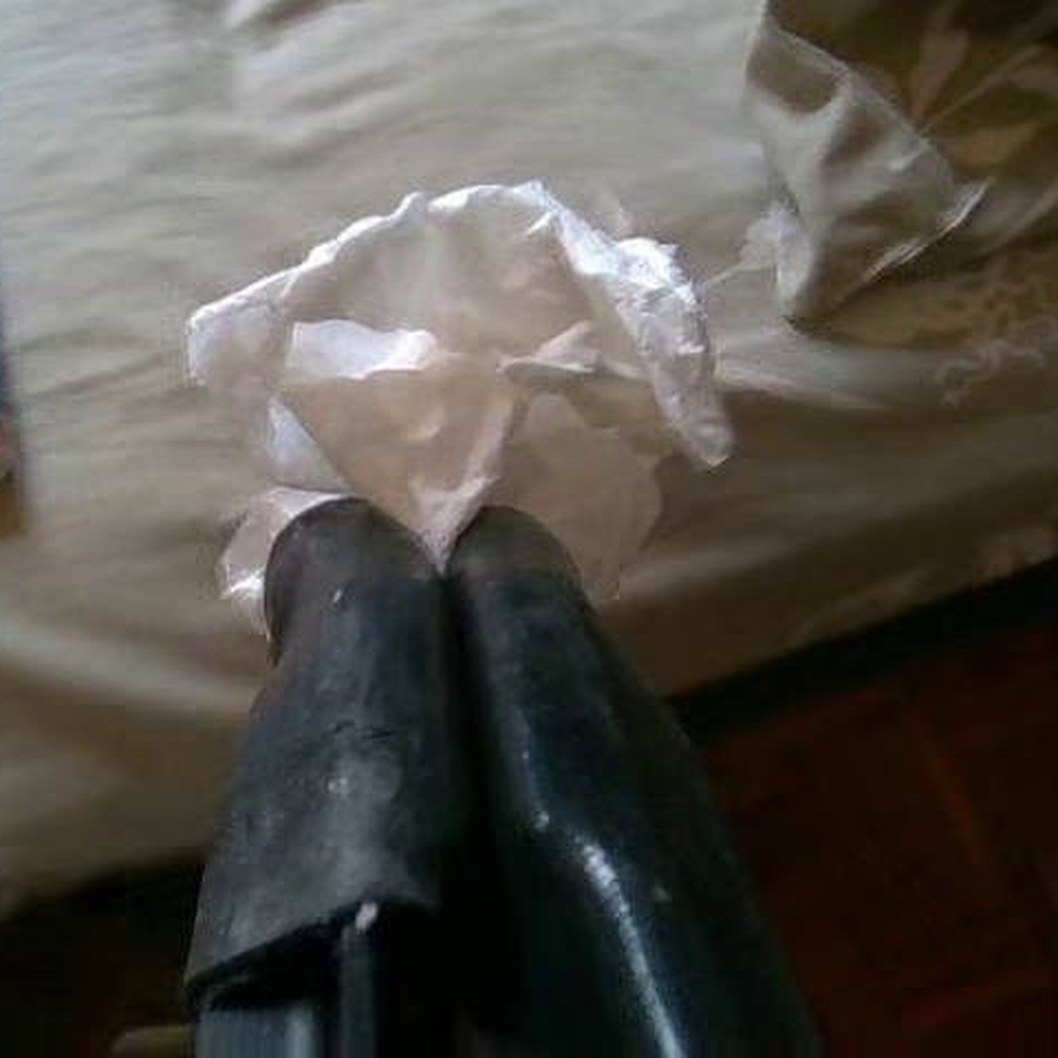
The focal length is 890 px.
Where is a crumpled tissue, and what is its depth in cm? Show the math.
Position in the image: (477, 375)
Edge pixels: (245, 406), (714, 385)
Apparent size = √((714 − 245)² + (406 − 385)²) = 469 px
True size ≈ 5.3 cm
Distance = focal length × true size / apparent size = 890 × 5.3 / 469 = 10.1 cm
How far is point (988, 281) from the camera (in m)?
0.273
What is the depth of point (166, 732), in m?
0.244
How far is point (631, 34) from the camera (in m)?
0.307
